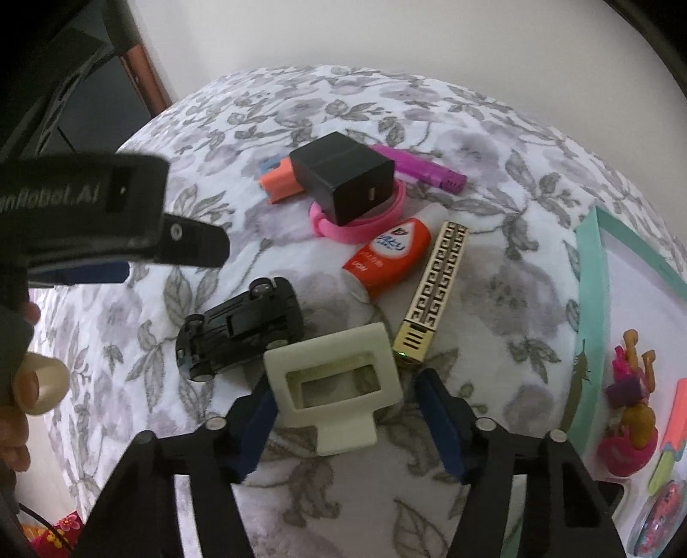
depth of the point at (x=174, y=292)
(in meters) 0.158 meters
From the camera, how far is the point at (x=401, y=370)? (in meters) 0.123 meters
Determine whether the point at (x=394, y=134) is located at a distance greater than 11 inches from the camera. no
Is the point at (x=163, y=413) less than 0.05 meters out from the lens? no
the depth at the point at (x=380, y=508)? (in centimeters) 9.6 centimeters
